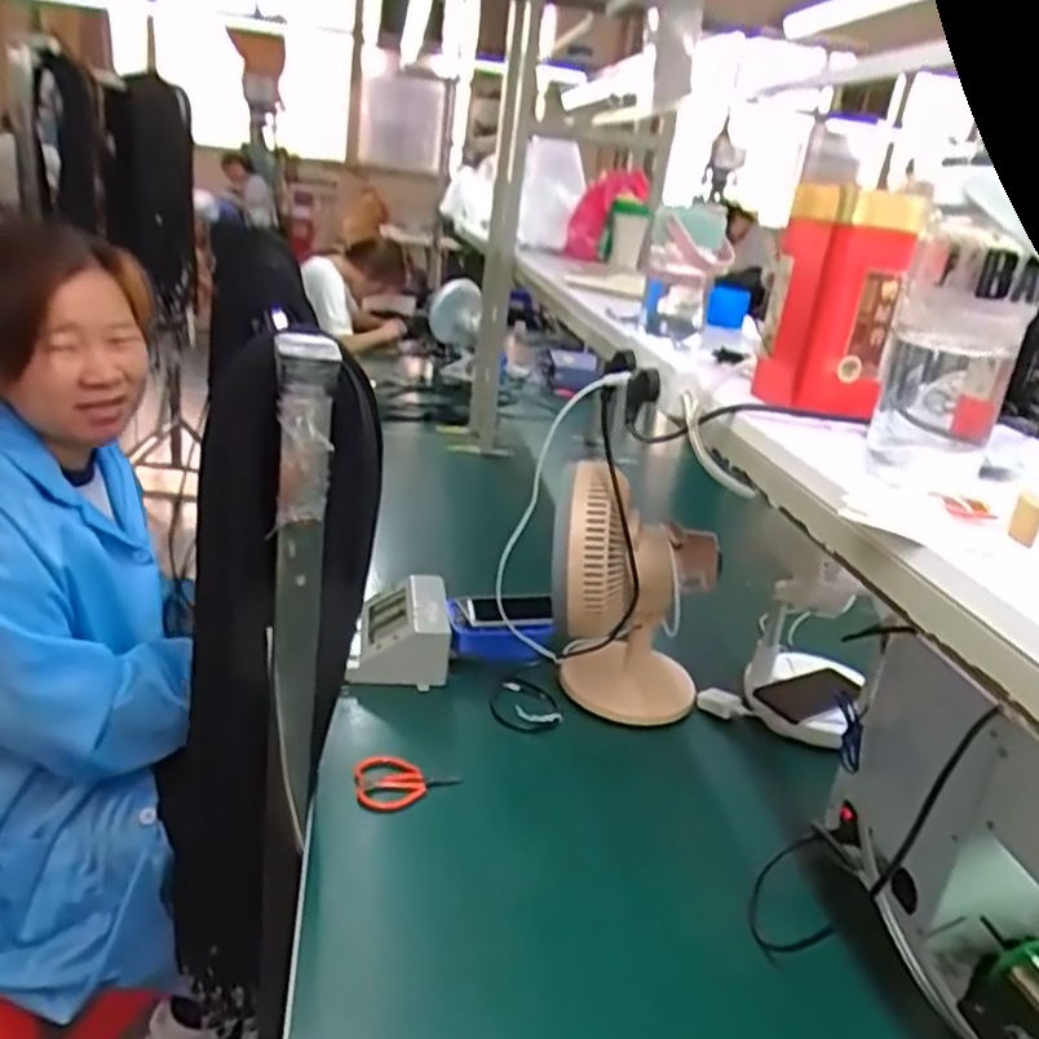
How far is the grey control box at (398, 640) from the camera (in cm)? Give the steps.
Edges: (419, 574), (419, 691)
Actual span parallel to the image plane ≈ 16.3 cm
Span in pixels = 691 - 574 = 117 px
Focal length ≈ 840 px
Depth = focal length × actual span / span in pixels = 840 × 16.3 / 117 = 117.0 cm
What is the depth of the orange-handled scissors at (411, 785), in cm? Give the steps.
Edges: (353, 781), (461, 781)
Actual span parallel to the image plane ≈ 12.1 cm
Span in pixels = 461 - 353 = 108 px
Depth = focal length × actual span / span in pixels = 840 × 12.1 / 108 = 94.1 cm
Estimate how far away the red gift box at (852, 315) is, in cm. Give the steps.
Edges: (864, 189), (809, 412)
Actual span parallel to the image plane ≈ 19.5 cm
Span in pixels = √((864 - 809)² + (412 - 189)²) = 230 px
Depth = focal length × actual span / span in pixels = 840 × 19.5 / 230 = 71.2 cm
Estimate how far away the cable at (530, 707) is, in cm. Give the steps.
Edges: (493, 690), (559, 725)
Actual span parallel to the image plane ≈ 9.9 cm
Span in pixels = √((559 - 493)² + (725 - 690)²) = 75 px
Depth = focal length × actual span / span in pixels = 840 × 9.9 / 75 = 110.9 cm
